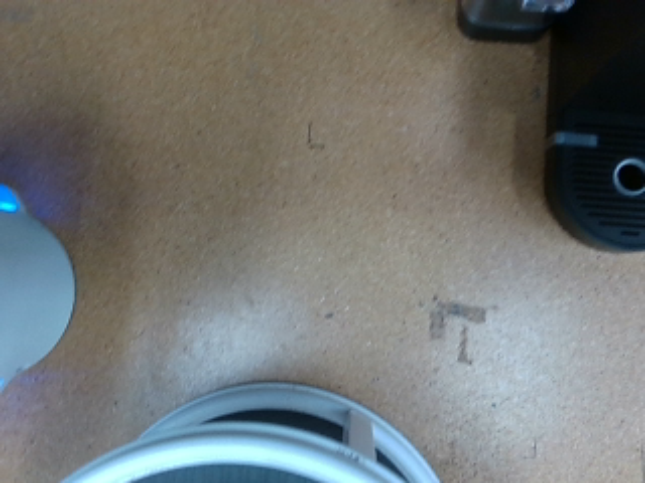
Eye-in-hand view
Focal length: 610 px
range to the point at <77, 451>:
51.1 cm
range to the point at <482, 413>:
49.9 cm
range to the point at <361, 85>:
53.0 cm
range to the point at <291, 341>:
51.2 cm
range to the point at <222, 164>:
52.9 cm
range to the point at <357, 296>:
51.2 cm
